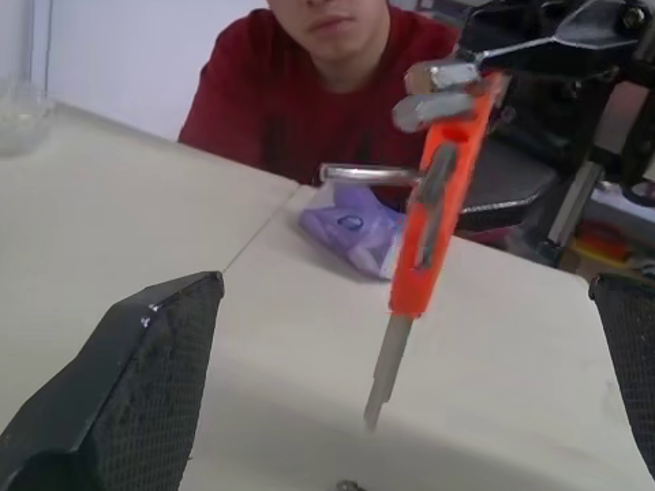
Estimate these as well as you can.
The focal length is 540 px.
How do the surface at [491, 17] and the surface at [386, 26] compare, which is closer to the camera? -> the surface at [491, 17]
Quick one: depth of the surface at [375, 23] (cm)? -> approx. 66.4 cm
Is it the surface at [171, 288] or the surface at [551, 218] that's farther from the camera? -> the surface at [551, 218]
